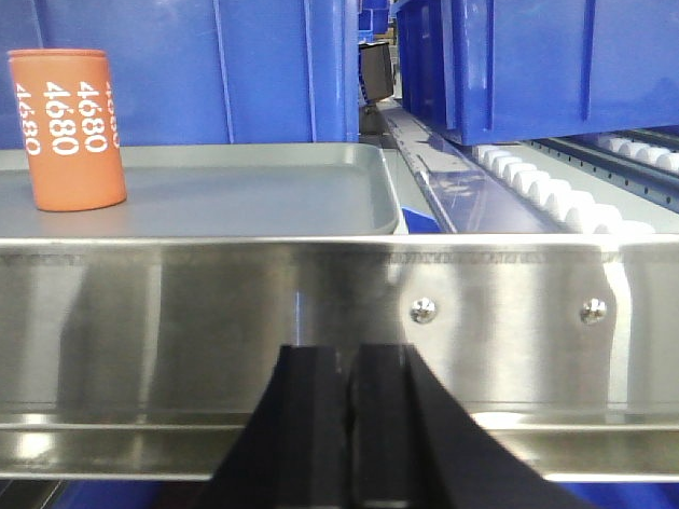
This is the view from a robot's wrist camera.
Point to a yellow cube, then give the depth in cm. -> This image doesn't seem to have a yellow cube in it.
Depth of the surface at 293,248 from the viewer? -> It's 16.7 cm away.
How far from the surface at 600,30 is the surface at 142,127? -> approx 44.6 cm
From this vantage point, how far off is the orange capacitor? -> The camera is 26.3 cm from the orange capacitor.
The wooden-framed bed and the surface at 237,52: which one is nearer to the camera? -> This image doesn't seem to have a wooden-framed bed in it.
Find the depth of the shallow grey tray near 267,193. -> The depth is 32.7 cm.
